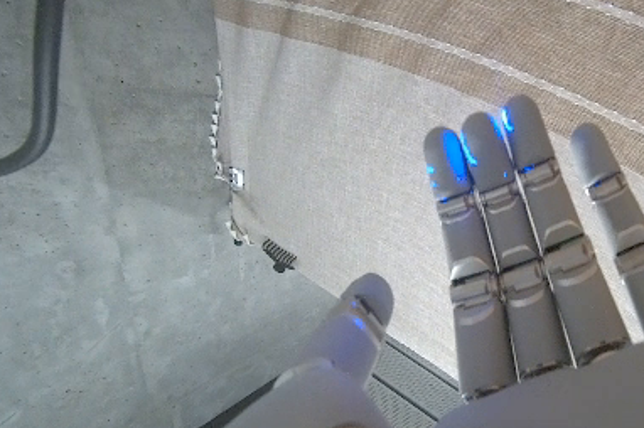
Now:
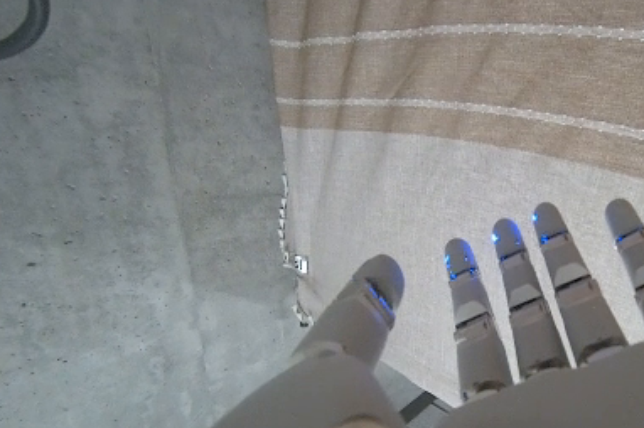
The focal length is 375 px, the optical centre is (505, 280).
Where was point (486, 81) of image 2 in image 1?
[453, 20]
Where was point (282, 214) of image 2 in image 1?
[215, 120]
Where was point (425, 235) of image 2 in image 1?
[377, 168]
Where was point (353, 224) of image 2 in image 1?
[298, 145]
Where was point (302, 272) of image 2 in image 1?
[238, 186]
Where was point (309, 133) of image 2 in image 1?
[250, 34]
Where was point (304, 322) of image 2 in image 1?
[238, 240]
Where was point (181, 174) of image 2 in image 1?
[90, 55]
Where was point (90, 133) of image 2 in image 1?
out of view
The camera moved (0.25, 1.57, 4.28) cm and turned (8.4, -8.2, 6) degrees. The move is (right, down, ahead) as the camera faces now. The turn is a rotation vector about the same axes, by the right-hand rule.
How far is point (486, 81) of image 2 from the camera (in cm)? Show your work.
Same point in image 1: (453, 20)
Lens distortion: small, but non-square pixels can throw off triangulation
Depth by eye ≈ 62.3 cm
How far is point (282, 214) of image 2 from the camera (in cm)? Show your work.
Same point in image 1: (215, 120)
Lens distortion: small, but non-square pixels can throw off triangulation
Depth by eye ≈ 101.7 cm
